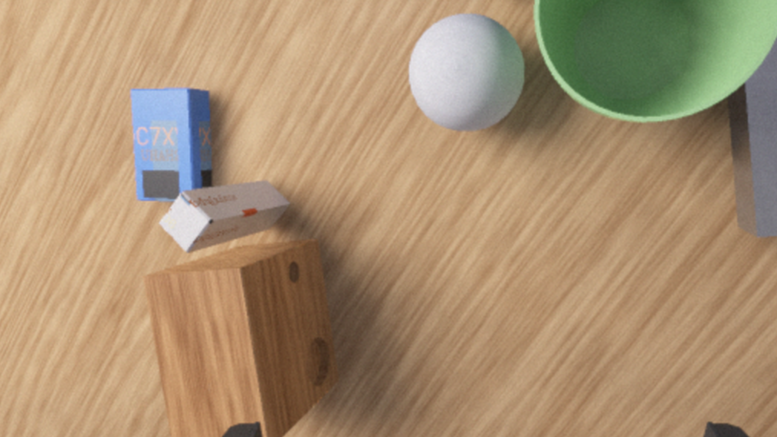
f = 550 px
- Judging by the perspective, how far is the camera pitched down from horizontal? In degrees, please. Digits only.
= 69
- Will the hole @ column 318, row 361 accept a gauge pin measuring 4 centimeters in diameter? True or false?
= false
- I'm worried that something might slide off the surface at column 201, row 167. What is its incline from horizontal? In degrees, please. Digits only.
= 89
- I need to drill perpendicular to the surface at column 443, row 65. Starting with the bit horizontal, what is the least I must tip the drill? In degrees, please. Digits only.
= 79
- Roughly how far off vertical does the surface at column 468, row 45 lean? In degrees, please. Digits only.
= 67
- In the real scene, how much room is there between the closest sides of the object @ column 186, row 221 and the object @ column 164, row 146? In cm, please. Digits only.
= 2
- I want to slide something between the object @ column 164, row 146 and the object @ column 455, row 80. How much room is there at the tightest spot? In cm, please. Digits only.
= 11
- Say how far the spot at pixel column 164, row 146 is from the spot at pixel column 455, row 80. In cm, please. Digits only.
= 15
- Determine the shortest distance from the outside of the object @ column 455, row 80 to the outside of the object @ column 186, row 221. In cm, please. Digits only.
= 8
